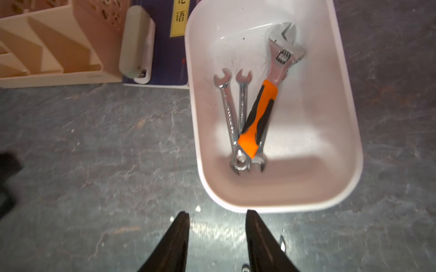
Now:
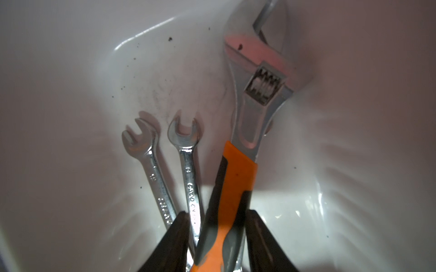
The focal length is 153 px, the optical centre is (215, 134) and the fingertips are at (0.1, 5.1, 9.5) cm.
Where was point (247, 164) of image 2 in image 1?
[273, 87]
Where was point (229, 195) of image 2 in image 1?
[263, 101]
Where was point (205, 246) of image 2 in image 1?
[248, 124]
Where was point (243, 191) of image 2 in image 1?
[270, 99]
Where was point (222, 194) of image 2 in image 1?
[260, 100]
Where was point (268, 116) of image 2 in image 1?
[284, 69]
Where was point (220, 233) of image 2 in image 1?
[256, 118]
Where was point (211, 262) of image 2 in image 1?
[250, 132]
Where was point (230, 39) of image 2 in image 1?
[271, 37]
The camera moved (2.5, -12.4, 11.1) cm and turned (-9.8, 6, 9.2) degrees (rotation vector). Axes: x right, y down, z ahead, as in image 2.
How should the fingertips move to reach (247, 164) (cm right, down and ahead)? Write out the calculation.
Match in image 1: (273, 87)
Lens distortion: small, but non-square pixels can throw off triangulation
Estimated depth: about 9.2 cm
Right of the camera = (x - centre x) * depth / focal length = (247 - 215) * 9.2 / 153 = 1.9 cm
Down from the camera = (y - centre y) * depth / focal length = (164 - 134) * 9.2 / 153 = 1.8 cm
From the fingertips = (right, down, depth) - fingertips = (1.9, 1.8, 9.2) - (0.1, 5.1, 9.5) = (1.8, -3.3, -0.3) cm
Between the fingers? no
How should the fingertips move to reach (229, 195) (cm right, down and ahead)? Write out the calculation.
Match in image 1: (263, 101)
Lens distortion: small
Corrected for the turn = (263, 101) rotated by (9.8, -6, -9.2) degrees = (240, 67)
Parallax in y = 67 - 195 = -128 px
Pixels from centre = 67 - 134 = -67 px
Depth = (focal length * move down - pixels from centre * move ahead) / parallax = (153 * (-12.4) - (-67) * 11.1) / (-128) = (-1897.2 - (-743.7)) / (-128) = -1153.5 / (-128) = 9.0 cm
Right of the camera: about 0.8 cm
Down from the camera: about 3.4 cm
From the fingertips = (right, down, depth) - fingertips = (0.8, 3.4, 9.0) - (0.1, 5.1, 9.5) = (0.7, -1.7, -0.5) cm
Between the fingers? maybe
